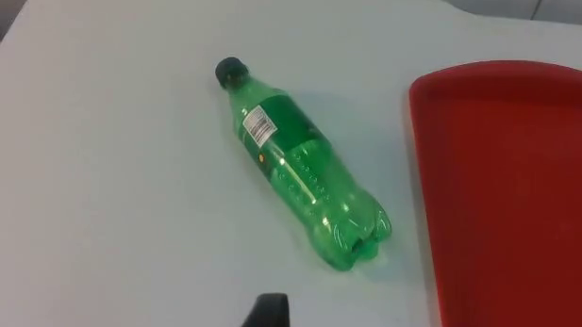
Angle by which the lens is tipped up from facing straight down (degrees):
41°
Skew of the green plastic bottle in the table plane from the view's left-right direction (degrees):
58°
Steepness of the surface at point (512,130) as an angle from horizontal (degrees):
0°
